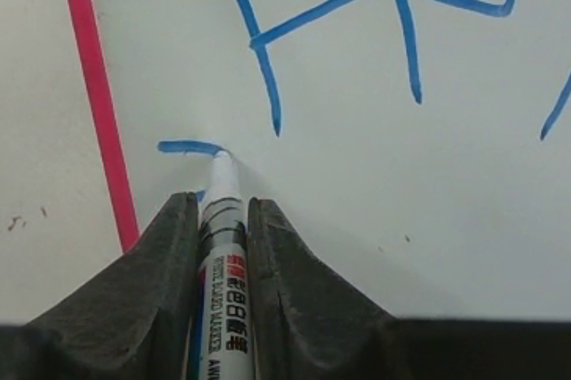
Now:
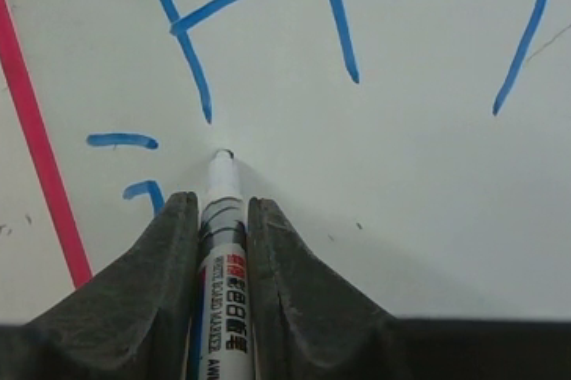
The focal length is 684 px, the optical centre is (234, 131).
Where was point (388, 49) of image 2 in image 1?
[450, 73]
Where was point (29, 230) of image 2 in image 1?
[44, 222]
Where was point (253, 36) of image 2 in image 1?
[327, 54]
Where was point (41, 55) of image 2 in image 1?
[123, 61]
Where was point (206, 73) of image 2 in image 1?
[279, 87]
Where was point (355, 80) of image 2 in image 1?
[417, 101]
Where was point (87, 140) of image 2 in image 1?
[157, 146]
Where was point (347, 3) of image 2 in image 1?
[418, 28]
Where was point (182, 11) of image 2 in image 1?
[263, 27]
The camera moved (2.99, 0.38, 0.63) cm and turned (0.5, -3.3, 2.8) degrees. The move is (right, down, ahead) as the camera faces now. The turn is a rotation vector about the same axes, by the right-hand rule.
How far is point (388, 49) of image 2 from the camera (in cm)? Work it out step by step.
In image 1: (450, 73)
Lens distortion: small
With the camera's turn undone = (450, 73) rotated by (-0.5, 3.3, -2.8) degrees = (491, 66)
Parallax in x = 491 − 388 = 103 px
Pixels from centre = 491 − 234 = 257 px
Depth = (focal length × move right − pixels from centre × move ahead) / parallax = (684 × 2.99 − 257 × 0.63) / 103 = (2045.16 − 161.91) / 103 = 1883.25 / 103 = 18.3 cm
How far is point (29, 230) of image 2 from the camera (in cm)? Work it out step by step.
In image 1: (44, 222)
Lens distortion: small
With the camera's turn undone = (44, 222) rotated by (-0.5, 3.3, -2.8) degrees = (90, 235)
Parallax in x = 90 − 29 = 61 px
Pixels from centre = 90 − 234 = -144 px
Depth = (focal length × move right − pixels from centre × move ahead) / parallax = (684 × 2.99 − (-144) × 0.63) / 61 = (2045.16 − (-90.72)) / 61 = 2135.88 / 61 = 35.0 cm
